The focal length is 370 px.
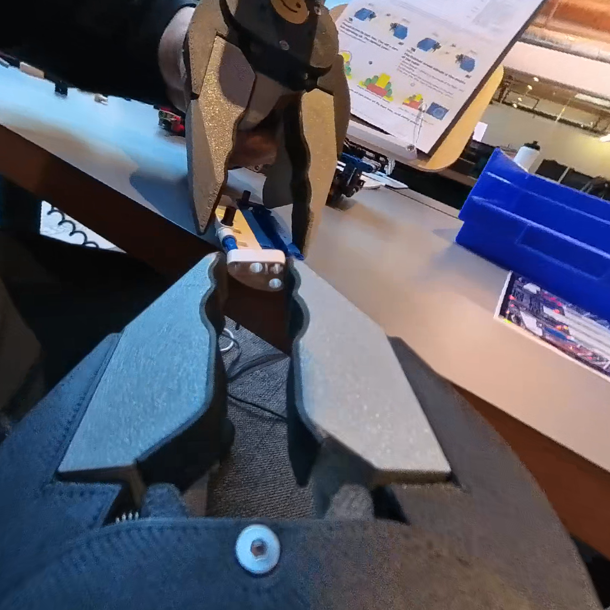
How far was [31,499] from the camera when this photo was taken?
54 millimetres

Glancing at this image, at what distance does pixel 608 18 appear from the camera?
5.197 m

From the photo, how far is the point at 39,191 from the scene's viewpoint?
0.681 feet

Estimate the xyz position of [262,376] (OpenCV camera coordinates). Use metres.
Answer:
(-0.145, 0.219, 1.131)

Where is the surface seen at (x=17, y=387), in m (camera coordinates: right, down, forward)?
(-0.156, 0.044, 0.178)

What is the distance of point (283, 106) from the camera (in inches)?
9.07

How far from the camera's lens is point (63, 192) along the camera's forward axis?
0.660ft

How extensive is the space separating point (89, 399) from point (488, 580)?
0.072m

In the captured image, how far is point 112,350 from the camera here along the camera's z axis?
83 mm

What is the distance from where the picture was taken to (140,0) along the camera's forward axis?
234 millimetres

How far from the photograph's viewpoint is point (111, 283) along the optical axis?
0.854 ft

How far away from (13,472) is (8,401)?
15.6cm

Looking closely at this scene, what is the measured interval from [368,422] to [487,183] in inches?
17.34

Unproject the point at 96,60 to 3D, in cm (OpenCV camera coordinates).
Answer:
(-15.5, -18.0, 24.7)

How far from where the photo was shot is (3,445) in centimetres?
6.0
